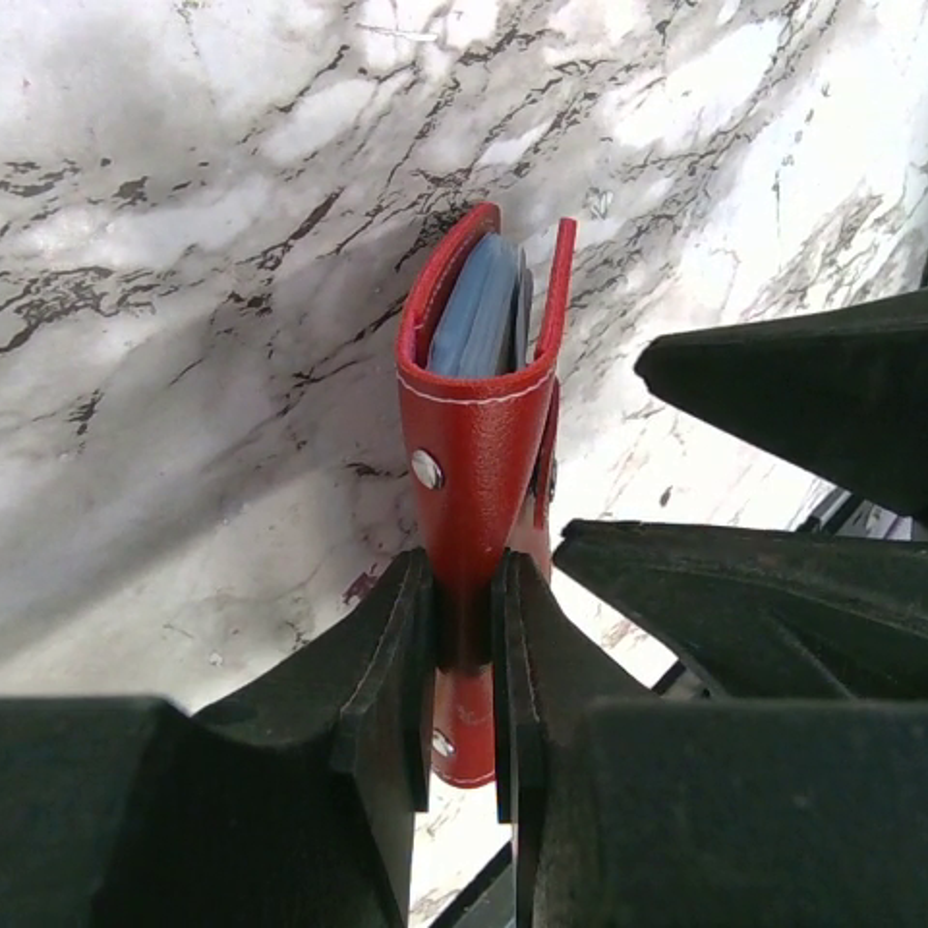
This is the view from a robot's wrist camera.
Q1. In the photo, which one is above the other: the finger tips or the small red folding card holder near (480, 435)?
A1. the small red folding card holder near (480, 435)

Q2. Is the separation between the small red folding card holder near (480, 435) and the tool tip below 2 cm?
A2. no

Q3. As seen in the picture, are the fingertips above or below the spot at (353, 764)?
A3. above

